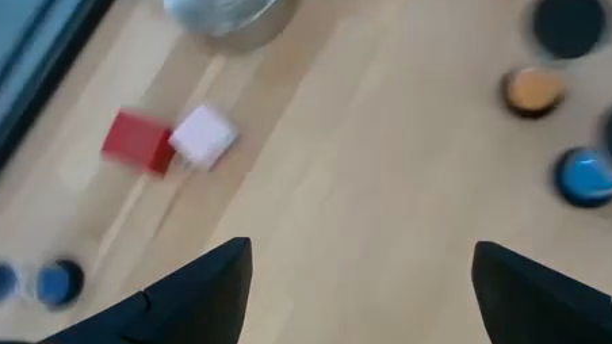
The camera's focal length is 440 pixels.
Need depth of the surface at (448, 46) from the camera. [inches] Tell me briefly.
14.7 in or so.
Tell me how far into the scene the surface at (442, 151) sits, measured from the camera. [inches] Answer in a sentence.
It's roughly 13.8 in from the lens.
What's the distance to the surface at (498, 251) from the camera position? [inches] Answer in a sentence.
I'd estimate 3.7 in.
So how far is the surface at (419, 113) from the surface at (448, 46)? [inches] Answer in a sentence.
That's roughly 2.6 in.
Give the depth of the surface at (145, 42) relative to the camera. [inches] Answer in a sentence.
I'd say 17.8 in.
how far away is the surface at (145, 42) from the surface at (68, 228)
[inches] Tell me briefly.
Around 7.8 in, point to point.
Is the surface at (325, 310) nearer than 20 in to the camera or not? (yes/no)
Yes.
